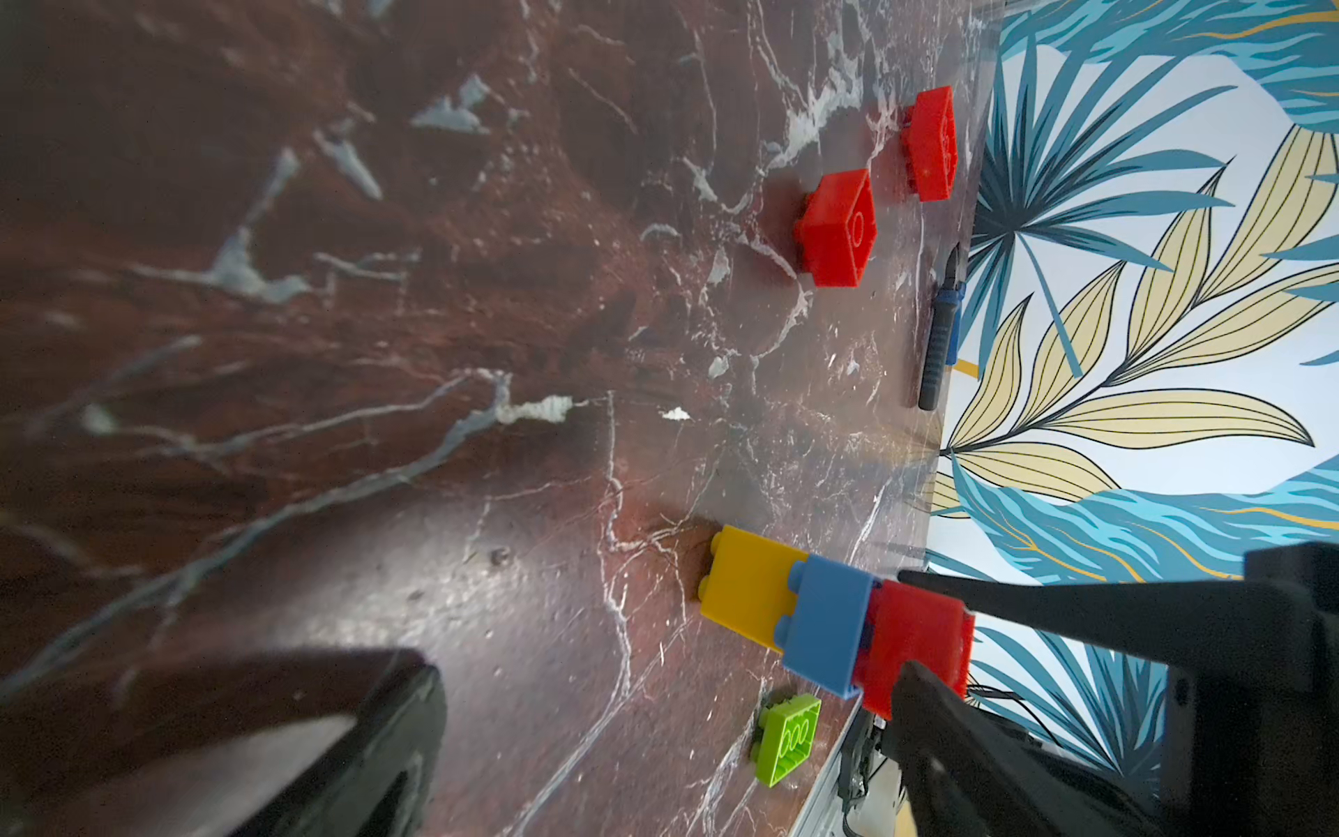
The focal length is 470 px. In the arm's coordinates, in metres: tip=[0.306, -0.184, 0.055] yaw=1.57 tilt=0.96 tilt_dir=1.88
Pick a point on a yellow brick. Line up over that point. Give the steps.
Yellow brick: at (746, 597)
Spot straight below the gripper: (542, 609)
Offset right in the picture ≈ 0.068 m
Offset up in the picture ≈ -0.024 m, ignoring height (the point only appears above the landing spot because of the viewpoint)
Picture right, in the arm's axes = (cos(yaw), sin(yaw)) = (cos(1.57), sin(1.57)) = (0.001, 1.000)
Picture up, in the arm's axes = (-sin(yaw), cos(yaw)) = (-1.000, 0.001)
Move = offset right × picture right + offset up × picture up = 0.068 × (0.001, 1.000) + (-0.024) × (-1.000, 0.001) = (0.024, 0.068) m
New position = tip + move = (0.306, -0.184) + (0.024, 0.068) = (0.330, -0.116) m
Length of the move = √(0.024² + 0.068²) = 0.072 m
Lined up already (within 0.02 m)? 0.072 ≥ 0.02, so no
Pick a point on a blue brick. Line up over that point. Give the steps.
Blue brick: at (816, 637)
Spot straight below the gripper: (542, 609)
Offset right in the picture ≈ 0.054 m
Offset up in the picture ≈ -0.018 m
Picture right, in the arm's axes = (cos(yaw), sin(yaw)) = (cos(1.57), sin(1.57)) = (0.001, 1.000)
Picture up, in the arm's axes = (-sin(yaw), cos(yaw)) = (-1.000, 0.001)
Move = offset right × picture right + offset up × picture up = 0.054 × (0.001, 1.000) + (-0.018) × (-1.000, 0.001) = (0.018, 0.054) m
New position = tip + move = (0.306, -0.184) + (0.018, 0.054) = (0.324, -0.130) m
Length of the move = √(0.018² + 0.054²) = 0.057 m
Lined up already (within 0.02 m)? 0.057 ≥ 0.02, so no
